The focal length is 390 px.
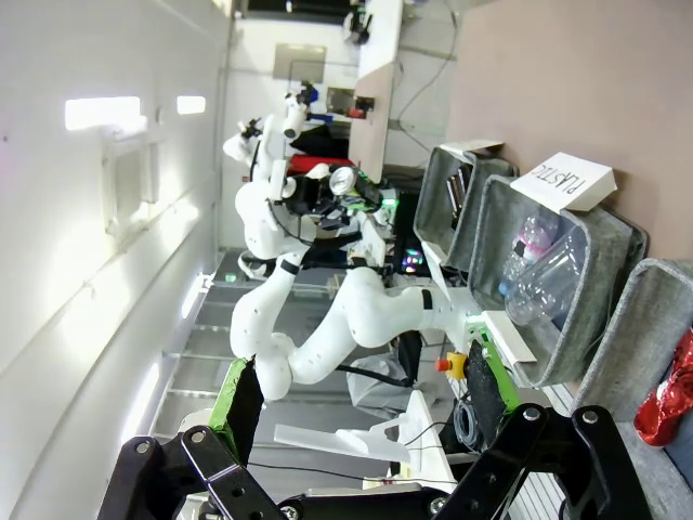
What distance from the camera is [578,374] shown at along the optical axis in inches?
17.41

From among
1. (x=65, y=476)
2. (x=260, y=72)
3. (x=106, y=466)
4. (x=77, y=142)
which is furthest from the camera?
(x=260, y=72)

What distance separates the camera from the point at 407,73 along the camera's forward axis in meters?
1.94

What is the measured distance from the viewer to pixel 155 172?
10.754 ft

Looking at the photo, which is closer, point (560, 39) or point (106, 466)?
point (560, 39)

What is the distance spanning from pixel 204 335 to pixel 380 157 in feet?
11.03

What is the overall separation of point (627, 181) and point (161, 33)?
3926 millimetres

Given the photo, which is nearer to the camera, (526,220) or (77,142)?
(526,220)

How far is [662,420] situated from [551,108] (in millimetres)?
502

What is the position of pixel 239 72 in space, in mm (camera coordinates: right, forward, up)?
(-1587, 5281, 2939)

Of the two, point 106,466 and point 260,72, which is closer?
point 106,466

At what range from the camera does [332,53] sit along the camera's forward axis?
540.4 centimetres

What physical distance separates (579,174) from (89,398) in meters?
2.78

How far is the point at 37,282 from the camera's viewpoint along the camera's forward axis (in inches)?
64.59

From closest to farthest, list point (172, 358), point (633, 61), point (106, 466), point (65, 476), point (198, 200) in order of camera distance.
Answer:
point (633, 61), point (65, 476), point (106, 466), point (172, 358), point (198, 200)

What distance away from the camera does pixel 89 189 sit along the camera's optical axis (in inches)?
85.21

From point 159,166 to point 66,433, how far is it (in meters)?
2.54

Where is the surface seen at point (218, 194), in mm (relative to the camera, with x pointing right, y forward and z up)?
(-1961, 5799, 1139)

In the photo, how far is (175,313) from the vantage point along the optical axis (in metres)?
4.09

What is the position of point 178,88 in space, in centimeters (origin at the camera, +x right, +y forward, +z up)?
(-179.0, 366.4, 192.4)

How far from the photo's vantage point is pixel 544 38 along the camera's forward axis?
0.55 metres

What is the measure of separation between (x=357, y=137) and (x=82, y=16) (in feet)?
6.74

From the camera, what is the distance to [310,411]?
11.677 feet
